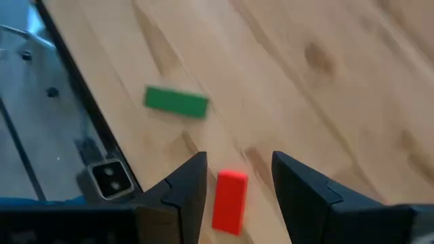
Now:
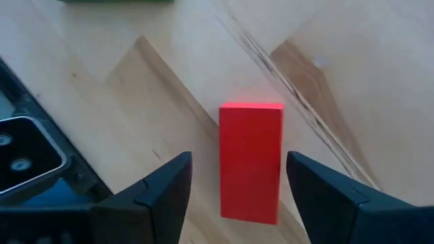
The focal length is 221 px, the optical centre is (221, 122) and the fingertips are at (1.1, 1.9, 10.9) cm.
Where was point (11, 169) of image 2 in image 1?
[112, 187]
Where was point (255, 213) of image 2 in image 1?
[229, 227]
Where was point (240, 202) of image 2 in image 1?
[222, 221]
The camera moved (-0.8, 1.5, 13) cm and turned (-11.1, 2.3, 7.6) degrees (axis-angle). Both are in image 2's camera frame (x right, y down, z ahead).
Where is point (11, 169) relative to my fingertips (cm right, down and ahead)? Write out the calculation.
In image 1: (112, 187)
Lens distortion: small
Without the rotation = (112, 187) rotated by (11.1, -2.3, -7.6) degrees = (112, 157)
Disparity in x = 112 − 11 = 101 px
Pixels from centre = 112 − 221 = -109 px
Depth = (focal length × move right − pixels from centre × move ahead) ÷ disparity = (221 × (-0.8) − (-109) × 13) ÷ 101 = (-176.8 − (-1417)) ÷ 101 = 1240.2 ÷ 101 = 12.3 cm
Right of the camera = (x − centre x) × depth ÷ focal length = (11 − 221) × 12.3 ÷ 221 = -11.7 cm
Down from the camera = (y − centre y) × depth ÷ focal length = (169 − 122) × 12.3 ÷ 221 = 2.6 cm
From the fingertips = (right, down, depth) − fingertips = (-11.7, 2.6, 12.3) − (1.1, 1.9, 10.9) = (-12.8, 0.7, 1.4) cm
Would the fingertips close on that exact spot? no
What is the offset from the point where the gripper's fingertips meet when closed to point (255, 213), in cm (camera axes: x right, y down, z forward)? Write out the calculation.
In image 1: (229, 227)
Lens distortion: small
Without the rotation = (229, 227) rotated by (11.1, -2.3, -7.6) degrees = (230, 177)
Disparity in y = 177 − 213 = -36 px
Pixels from centre = 177 − 122 = 55 px
Depth = (focal length × move down − pixels from centre × move ahead) ÷ disparity = (221 × 1.5 − 55 × 13) ÷ (-36) = (331.5 − 715) ÷ (-36) = -383.5 ÷ (-36) = 10.7 cm
Right of the camera = (x − centre x) × depth ÷ focal length = (255 − 221) × 10.7 ÷ 221 = 1.6 cm
Down from the camera = (y − centre y) × depth ÷ focal length = (213 − 122) × 10.7 ÷ 221 = 4.4 cm
From the fingertips = (right, down, depth) − fingertips = (1.6, 4.4, 10.7) − (1.1, 1.9, 10.9) = (0.5, 2.5, -0.2) cm
Would the fingertips close on that exact spot? no
